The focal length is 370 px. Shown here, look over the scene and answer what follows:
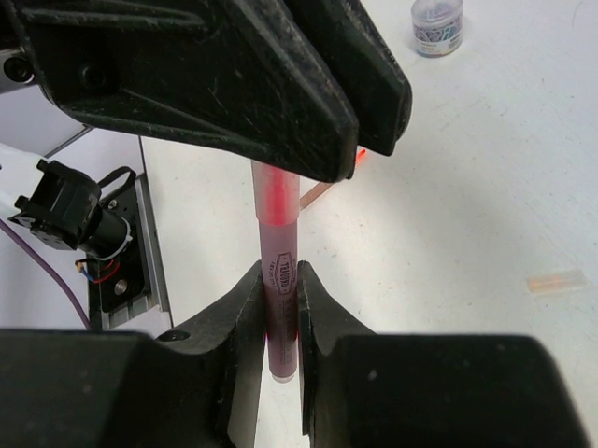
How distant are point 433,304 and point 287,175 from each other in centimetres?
28.6

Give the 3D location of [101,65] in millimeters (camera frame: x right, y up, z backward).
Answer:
(-51, 42, -92)

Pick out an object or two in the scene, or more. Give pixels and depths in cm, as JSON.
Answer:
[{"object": "pink pen", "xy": [277, 211], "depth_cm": 9.5}]

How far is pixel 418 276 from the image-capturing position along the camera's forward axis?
1.150 feet

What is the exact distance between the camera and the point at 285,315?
4.75 inches

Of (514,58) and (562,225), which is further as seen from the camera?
(514,58)

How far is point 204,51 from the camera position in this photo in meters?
0.069

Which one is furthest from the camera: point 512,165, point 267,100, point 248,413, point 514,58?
point 514,58

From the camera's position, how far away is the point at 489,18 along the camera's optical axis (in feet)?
1.528

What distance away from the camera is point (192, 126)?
3.21 inches

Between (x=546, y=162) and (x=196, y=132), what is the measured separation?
0.385 meters

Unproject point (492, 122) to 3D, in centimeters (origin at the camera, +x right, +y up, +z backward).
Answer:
(21.2, 11.7, -39.7)

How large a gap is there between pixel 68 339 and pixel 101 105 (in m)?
0.076

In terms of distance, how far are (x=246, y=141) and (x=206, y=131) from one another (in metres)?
0.011

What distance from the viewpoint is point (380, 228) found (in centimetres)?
38.8

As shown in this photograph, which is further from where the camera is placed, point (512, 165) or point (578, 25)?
point (578, 25)

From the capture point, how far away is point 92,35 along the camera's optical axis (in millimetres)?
89

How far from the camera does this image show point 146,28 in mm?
73
